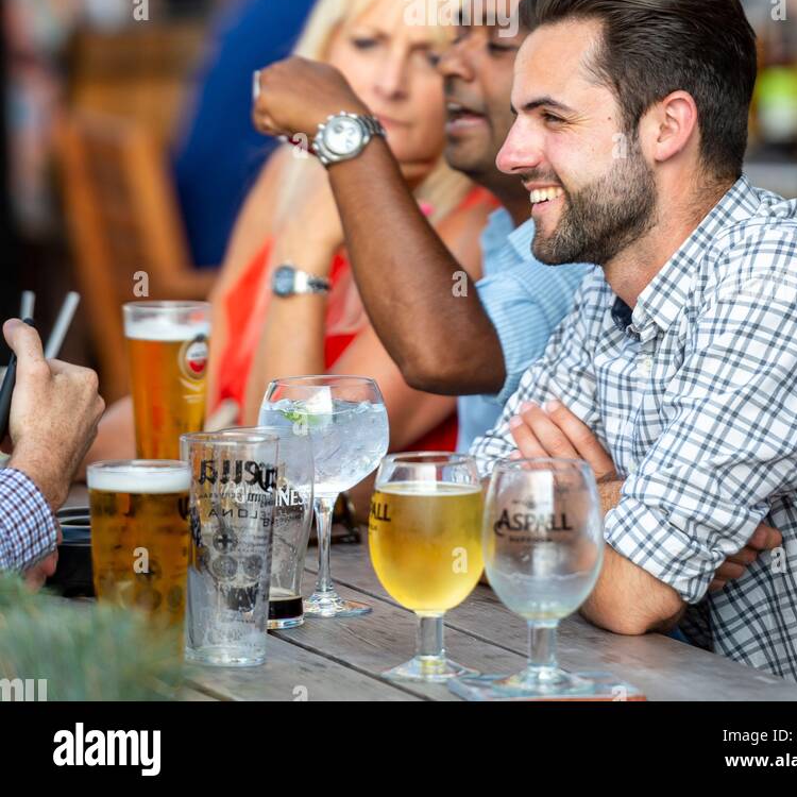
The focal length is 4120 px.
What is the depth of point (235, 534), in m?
3.328
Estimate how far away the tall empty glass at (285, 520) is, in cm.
357.4
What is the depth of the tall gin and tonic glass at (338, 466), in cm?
368.2
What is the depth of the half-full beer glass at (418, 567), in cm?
320.5
